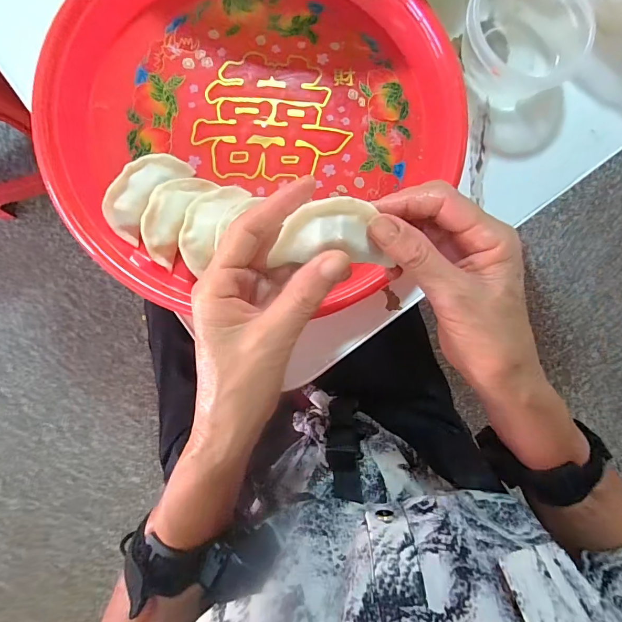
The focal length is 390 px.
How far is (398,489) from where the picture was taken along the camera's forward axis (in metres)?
0.325

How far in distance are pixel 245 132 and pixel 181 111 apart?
0.054 metres

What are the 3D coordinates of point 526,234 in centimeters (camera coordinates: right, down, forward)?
(55.9, -20.1, 97.2)

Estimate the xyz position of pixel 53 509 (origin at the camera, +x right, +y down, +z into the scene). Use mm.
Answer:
(-597, 459, 954)

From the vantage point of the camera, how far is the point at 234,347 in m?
0.206

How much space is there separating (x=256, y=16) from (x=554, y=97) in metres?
0.269

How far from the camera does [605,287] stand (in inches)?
38.13

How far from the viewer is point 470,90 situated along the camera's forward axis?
12.94 inches

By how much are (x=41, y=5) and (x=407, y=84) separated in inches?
12.13

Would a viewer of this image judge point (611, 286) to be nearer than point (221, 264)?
No

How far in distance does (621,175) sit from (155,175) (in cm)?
114.5

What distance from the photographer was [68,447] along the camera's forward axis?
3.124 feet

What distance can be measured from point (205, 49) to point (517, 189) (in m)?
0.290

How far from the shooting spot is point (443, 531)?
8.59 inches

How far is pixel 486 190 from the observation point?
13.00 inches

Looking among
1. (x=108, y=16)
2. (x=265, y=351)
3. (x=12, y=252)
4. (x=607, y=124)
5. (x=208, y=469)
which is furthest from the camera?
(x=12, y=252)

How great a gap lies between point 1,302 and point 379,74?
1017 millimetres

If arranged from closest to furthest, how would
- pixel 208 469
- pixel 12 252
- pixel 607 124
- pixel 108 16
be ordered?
pixel 208 469, pixel 108 16, pixel 607 124, pixel 12 252

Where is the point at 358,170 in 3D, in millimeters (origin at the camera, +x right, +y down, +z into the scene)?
(41, -120, 322)

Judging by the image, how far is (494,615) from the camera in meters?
0.181

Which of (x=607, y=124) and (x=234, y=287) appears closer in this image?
(x=234, y=287)

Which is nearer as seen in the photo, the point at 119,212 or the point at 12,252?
the point at 119,212

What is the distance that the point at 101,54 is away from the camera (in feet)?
0.991
